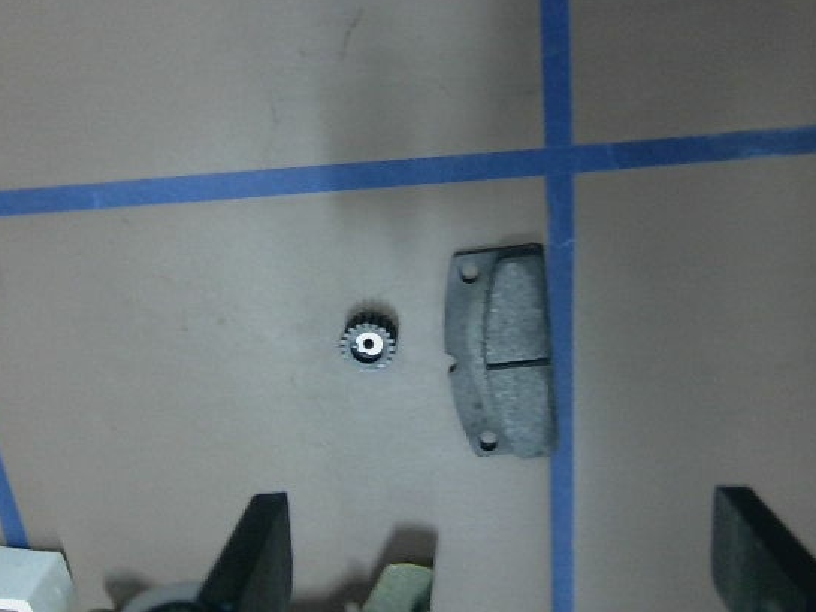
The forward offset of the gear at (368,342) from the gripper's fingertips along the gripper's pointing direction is 11.2 centimetres.
